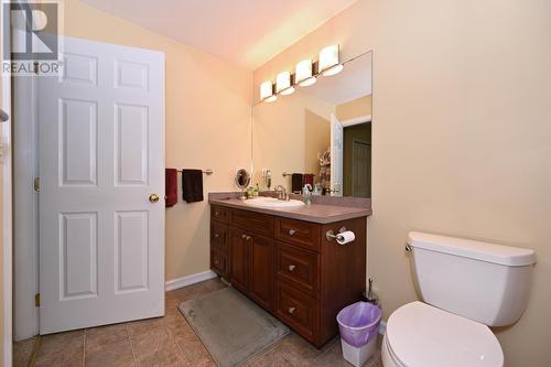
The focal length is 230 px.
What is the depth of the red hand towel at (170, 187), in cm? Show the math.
Edge pixels: (171, 168), (171, 207)
Actual size ≈ 35.4 cm
Size in the image = 207 - 168 = 39 px
Distance from the camera = focal length × actual size / size in the image = 230 × 35.4 / 39 = 208.8 cm
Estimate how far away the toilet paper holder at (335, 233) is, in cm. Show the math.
Edge pixels: (325, 235), (346, 230)
Actual size ≈ 12.6 cm
Size in the image = √((346 - 325)² + (235 - 230)²) = 22 px
Distance from the camera = focal length × actual size / size in the image = 230 × 12.6 / 22 = 131.7 cm
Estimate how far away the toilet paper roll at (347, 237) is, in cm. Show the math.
Edge pixels: (335, 237), (355, 237)
Actual size ≈ 11.1 cm
Size in the image = 355 - 335 = 20 px
Distance from the camera = focal length × actual size / size in the image = 230 × 11.1 / 20 = 127.7 cm
